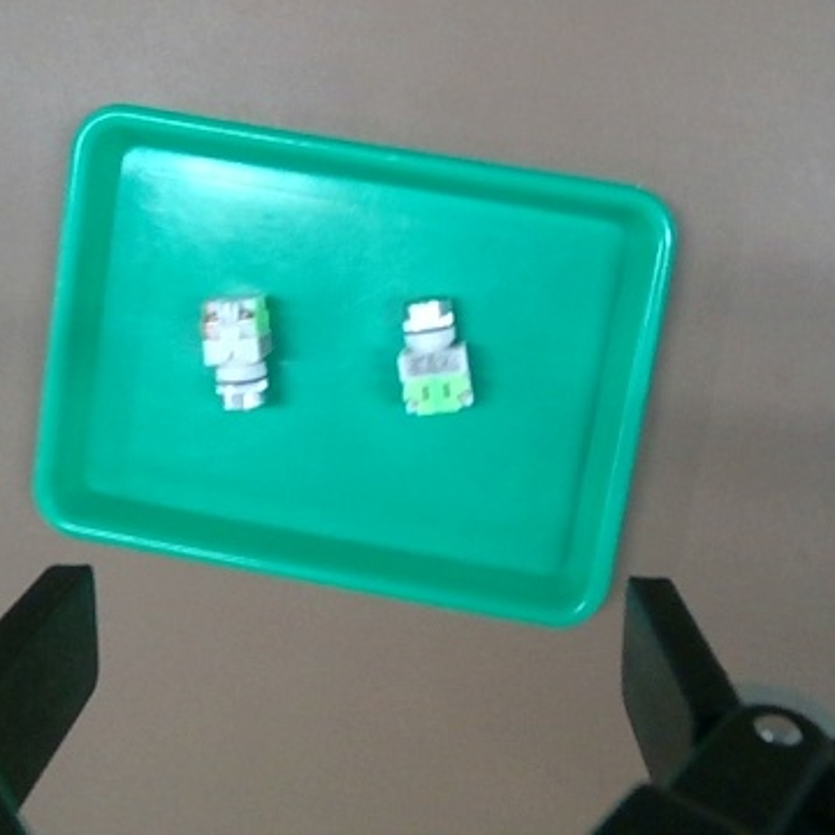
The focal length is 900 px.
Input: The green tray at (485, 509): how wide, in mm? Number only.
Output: 336
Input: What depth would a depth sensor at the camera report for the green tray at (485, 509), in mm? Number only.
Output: 534
